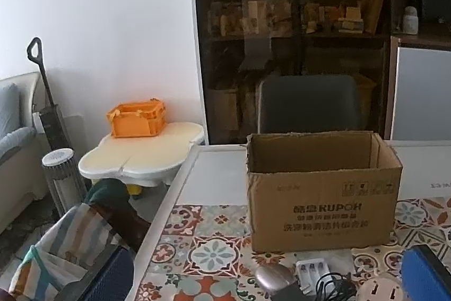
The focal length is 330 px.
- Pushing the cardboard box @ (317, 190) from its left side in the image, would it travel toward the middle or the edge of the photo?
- the edge
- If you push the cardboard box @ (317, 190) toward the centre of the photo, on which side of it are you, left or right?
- right
